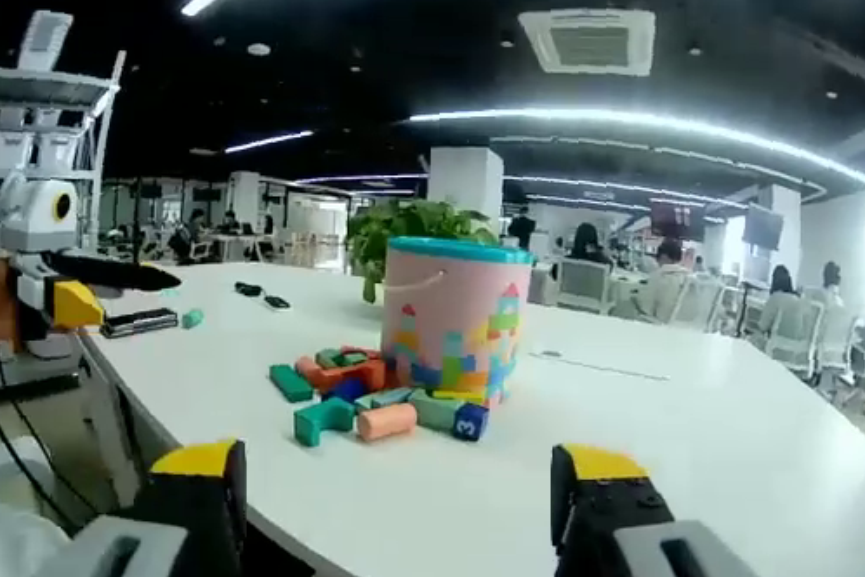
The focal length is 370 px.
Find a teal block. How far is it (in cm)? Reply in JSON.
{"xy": [292, 384], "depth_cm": 43.7}
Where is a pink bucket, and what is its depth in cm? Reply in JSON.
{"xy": [454, 294], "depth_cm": 40.7}
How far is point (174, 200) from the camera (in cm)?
532.4
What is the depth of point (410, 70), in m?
3.236
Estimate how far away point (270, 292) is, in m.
1.089
